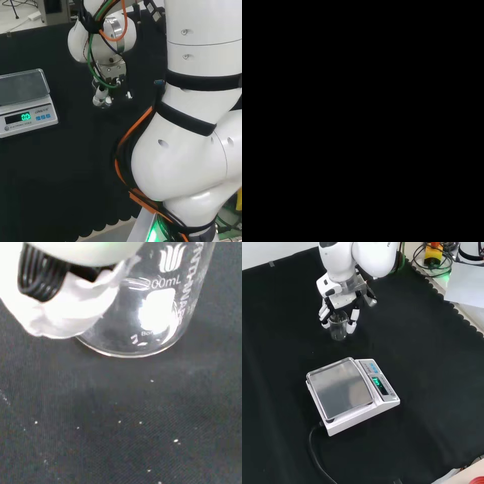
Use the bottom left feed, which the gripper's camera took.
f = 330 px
What depth does the camera see point x=233, y=347 at?
(A) 162 millimeters
(B) 103 millimeters
(A) 162 millimeters

What depth does the camera see point x=217, y=402 at?
(A) 205 millimeters
(B) 141 millimeters
(B) 141 millimeters

Would point x=98, y=377 be more than 76 millimeters from the camera in this shot?
(A) Yes
(B) No
(A) Yes

